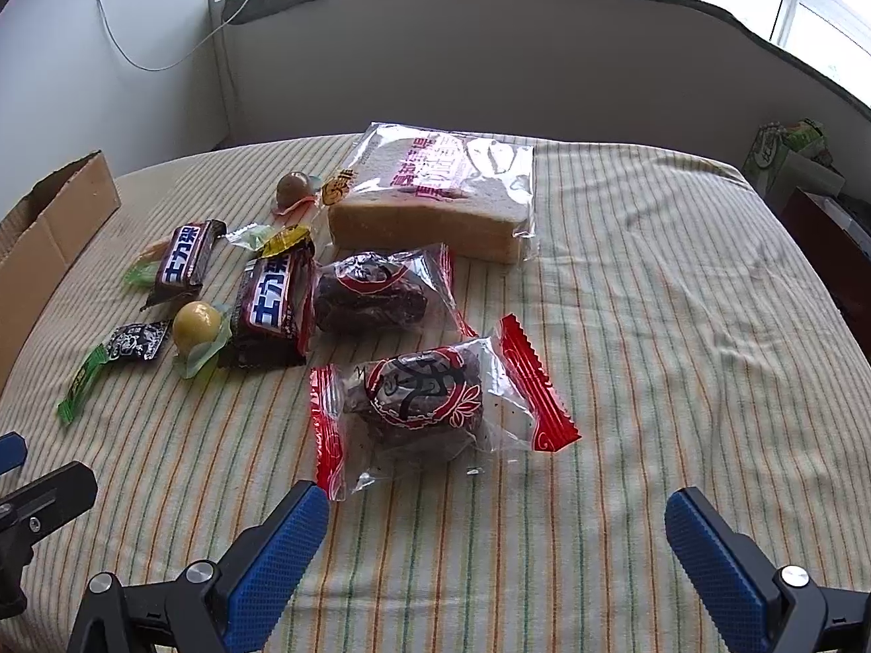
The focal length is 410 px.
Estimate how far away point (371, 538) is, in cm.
12.1
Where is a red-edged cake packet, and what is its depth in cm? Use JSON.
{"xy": [401, 414], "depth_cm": 12.2}
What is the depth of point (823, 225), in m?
0.493
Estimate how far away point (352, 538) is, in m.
0.121
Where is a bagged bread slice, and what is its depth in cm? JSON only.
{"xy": [412, 188], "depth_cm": 18.5}
